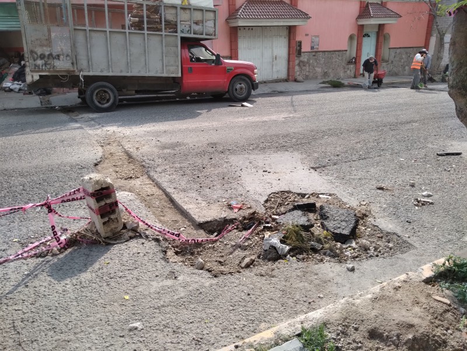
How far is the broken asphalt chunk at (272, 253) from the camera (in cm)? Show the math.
Opposite edges: (261, 255), (280, 255)
Real size ≈ 18.5 cm
Size in the image = 280 - 261 = 19 px
Focal length ≈ 400 px
Distance from the camera = focal length * real size / size in the image = 400 * 18.5 / 19 = 389.5 cm
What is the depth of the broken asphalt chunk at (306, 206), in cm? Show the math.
Opposite edges: (293, 207), (316, 205)
Real size ≈ 27.4 cm
Size in the image = sqrt((316 - 293)^2 + (207 - 205)^2) = 23 px
Distance from the camera = focal length * real size / size in the image = 400 * 27.4 / 23 = 476.5 cm
